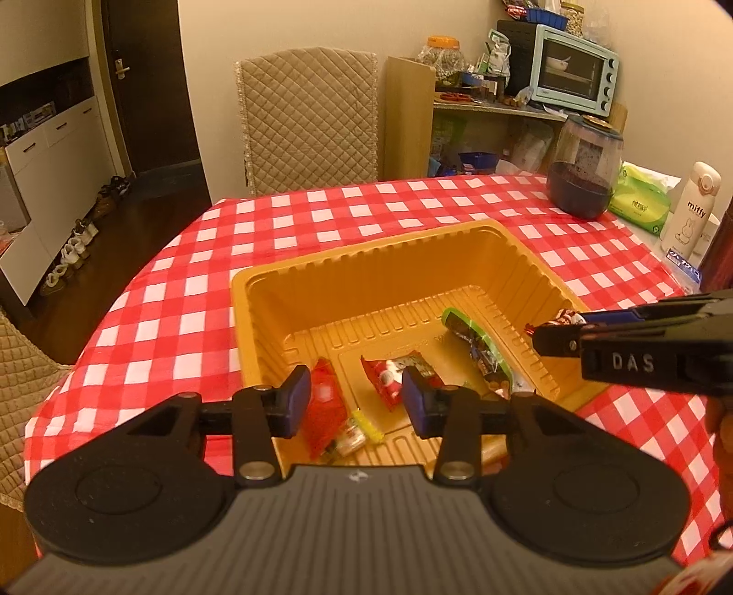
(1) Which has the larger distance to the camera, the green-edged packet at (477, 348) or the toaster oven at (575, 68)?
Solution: The toaster oven.
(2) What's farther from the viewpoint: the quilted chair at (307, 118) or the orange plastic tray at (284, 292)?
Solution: The quilted chair.
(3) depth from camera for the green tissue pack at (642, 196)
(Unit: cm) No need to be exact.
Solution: 47 cm.
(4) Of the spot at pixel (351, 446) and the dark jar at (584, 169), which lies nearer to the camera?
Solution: The spot at pixel (351, 446).
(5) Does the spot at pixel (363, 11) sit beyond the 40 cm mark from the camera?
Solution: Yes.
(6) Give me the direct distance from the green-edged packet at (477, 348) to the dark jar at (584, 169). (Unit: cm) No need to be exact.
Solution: 38 cm.
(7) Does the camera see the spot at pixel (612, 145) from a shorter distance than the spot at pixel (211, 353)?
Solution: No.
